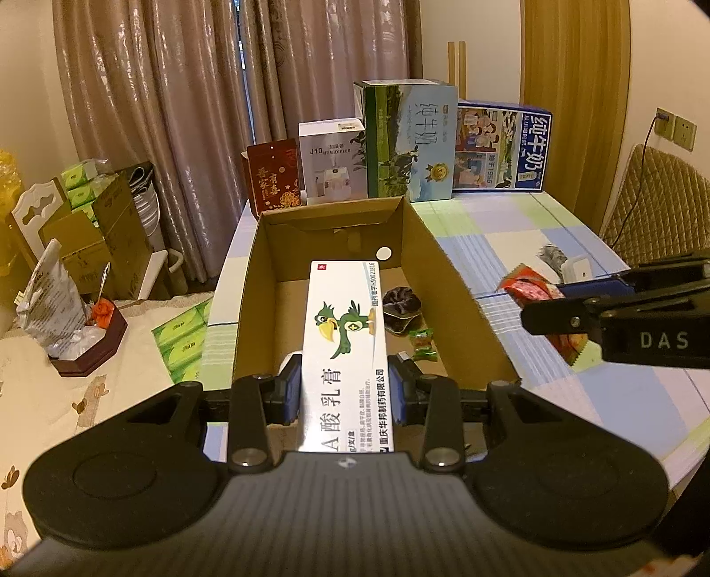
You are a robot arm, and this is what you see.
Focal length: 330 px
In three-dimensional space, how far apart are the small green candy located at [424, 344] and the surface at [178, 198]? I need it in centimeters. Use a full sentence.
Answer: Between the small green candy located at [424, 344] and the surface at [178, 198], the distance is 153.8 centimeters.
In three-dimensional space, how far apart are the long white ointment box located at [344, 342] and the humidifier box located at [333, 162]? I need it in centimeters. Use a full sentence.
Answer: Between the long white ointment box located at [344, 342] and the humidifier box located at [333, 162], the distance is 57.4 centimeters.
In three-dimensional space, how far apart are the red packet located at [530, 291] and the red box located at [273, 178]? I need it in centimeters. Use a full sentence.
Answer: Between the red packet located at [530, 291] and the red box located at [273, 178], the distance is 60.1 centimeters.
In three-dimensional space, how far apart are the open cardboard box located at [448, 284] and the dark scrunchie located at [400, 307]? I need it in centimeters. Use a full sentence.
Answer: Between the open cardboard box located at [448, 284] and the dark scrunchie located at [400, 307], the distance is 9.0 centimeters.
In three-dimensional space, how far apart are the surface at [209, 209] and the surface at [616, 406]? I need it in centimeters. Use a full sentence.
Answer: Between the surface at [209, 209] and the surface at [616, 406], the distance is 177.1 centimeters.
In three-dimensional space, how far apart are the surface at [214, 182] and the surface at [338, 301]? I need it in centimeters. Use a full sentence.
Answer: Between the surface at [214, 182] and the surface at [338, 301], the distance is 162.6 centimeters.
